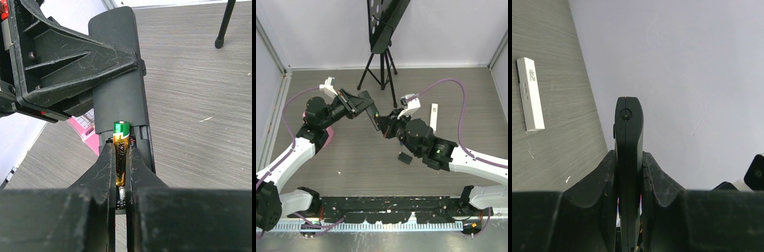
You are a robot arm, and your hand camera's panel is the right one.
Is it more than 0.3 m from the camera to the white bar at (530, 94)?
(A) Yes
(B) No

A

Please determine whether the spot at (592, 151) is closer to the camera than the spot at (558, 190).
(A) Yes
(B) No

B

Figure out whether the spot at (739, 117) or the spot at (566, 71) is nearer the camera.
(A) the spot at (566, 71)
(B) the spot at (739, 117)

A

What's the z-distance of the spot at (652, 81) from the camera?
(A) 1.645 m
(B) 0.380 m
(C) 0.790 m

C

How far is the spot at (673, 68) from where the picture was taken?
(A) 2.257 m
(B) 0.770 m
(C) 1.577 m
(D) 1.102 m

B

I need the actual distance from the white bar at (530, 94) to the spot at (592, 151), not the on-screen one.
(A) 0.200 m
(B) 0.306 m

B

